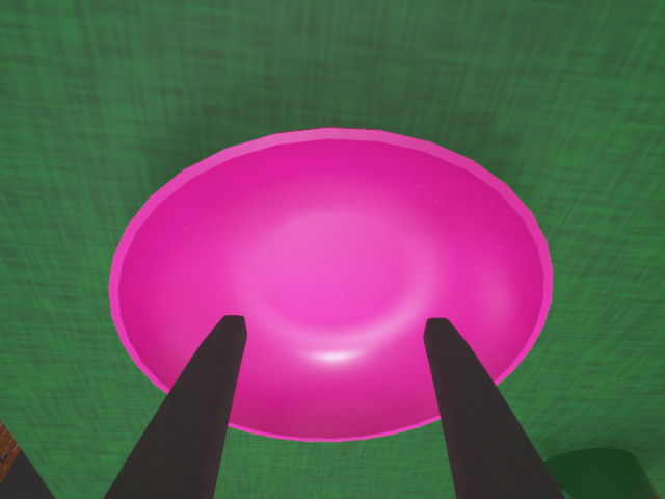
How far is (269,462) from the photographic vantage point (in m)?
0.30

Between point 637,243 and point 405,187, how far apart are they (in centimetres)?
11.6

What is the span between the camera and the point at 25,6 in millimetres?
123

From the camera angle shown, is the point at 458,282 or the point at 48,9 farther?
the point at 458,282

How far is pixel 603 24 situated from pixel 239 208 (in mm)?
136

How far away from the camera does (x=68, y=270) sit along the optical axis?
7.25 inches

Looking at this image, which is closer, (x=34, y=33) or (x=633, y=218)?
(x=34, y=33)

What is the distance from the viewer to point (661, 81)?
5.57 inches

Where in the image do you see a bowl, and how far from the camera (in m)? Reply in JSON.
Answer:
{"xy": [331, 277], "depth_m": 0.186}

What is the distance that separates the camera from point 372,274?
186 mm

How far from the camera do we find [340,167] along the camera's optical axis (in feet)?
0.48

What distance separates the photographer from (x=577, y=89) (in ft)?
0.47

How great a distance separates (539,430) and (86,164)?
308 millimetres

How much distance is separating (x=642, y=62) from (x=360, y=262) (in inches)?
4.80

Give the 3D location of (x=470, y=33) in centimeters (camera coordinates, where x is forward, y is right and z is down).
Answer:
(13.1, 4.4, -6.8)

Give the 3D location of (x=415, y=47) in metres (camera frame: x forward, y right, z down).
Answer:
(0.133, 0.027, -0.065)

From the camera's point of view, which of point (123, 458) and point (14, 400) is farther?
point (123, 458)

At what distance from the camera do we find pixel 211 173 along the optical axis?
0.13 m
